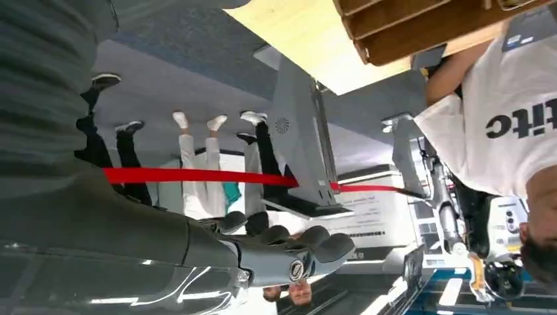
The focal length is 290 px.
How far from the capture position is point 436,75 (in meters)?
0.887

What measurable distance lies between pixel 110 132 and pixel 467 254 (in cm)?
295.6

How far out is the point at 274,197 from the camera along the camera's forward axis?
1.513 meters

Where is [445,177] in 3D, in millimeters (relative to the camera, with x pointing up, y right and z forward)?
(-114, 1061, 1804)

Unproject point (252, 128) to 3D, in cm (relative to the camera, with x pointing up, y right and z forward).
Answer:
(34.1, -28.5, 309.6)

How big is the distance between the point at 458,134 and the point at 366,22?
2.727 ft

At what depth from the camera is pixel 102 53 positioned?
4.990 feet

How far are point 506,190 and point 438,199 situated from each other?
1.031 meters

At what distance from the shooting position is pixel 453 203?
1.816 metres

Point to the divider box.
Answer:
[407, 27]

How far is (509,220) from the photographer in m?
1.593

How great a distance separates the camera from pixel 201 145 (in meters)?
3.359

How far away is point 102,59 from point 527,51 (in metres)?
1.884

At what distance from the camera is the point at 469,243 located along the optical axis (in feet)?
5.866

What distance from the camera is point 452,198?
1801 mm
